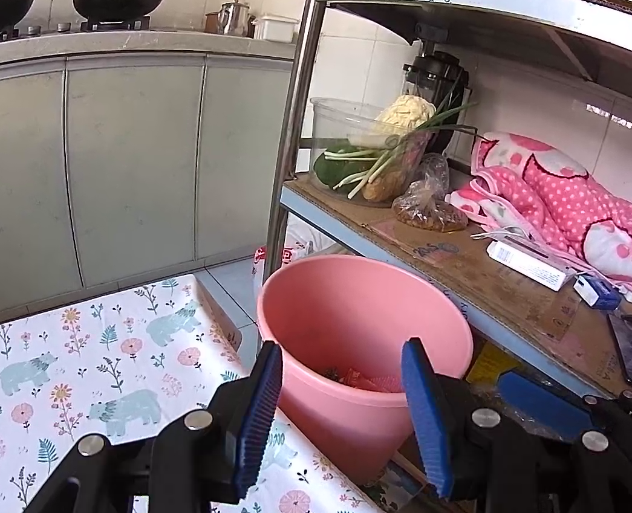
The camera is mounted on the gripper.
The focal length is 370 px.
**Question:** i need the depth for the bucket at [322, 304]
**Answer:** Around 47.5 cm.

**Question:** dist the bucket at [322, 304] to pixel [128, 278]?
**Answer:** Around 84.5 cm.

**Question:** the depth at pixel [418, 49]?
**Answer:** Around 82.9 cm.

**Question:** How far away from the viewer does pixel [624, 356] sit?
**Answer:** Around 32.9 cm.

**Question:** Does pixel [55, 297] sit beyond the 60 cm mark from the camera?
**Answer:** Yes.

